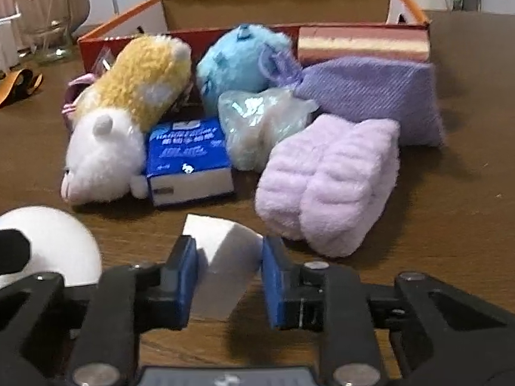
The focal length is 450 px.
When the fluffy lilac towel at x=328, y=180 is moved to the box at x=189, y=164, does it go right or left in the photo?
Left
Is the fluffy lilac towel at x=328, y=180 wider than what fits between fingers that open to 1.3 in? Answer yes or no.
Yes
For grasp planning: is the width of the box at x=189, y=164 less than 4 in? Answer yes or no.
Yes
